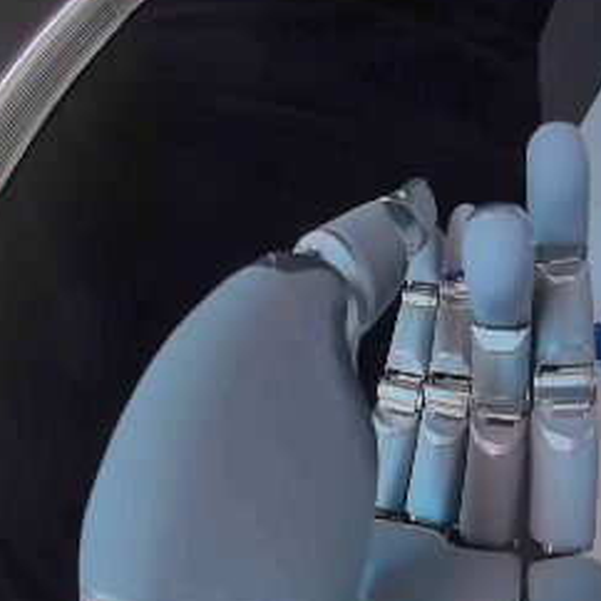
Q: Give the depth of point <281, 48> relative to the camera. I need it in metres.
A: About 0.878 metres.
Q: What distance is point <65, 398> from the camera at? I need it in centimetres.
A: About 68.1 centimetres.
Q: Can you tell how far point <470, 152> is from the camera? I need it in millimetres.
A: About 708 millimetres.
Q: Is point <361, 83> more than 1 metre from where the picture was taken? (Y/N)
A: N.
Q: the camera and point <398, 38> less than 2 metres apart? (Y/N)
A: Y.
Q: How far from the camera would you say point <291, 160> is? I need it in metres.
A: About 0.766 metres.
